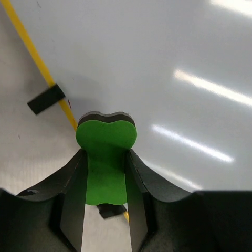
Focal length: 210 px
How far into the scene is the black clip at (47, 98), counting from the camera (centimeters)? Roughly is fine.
Close to 19 centimeters.
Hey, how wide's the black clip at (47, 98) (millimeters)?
Maybe 14 millimeters.
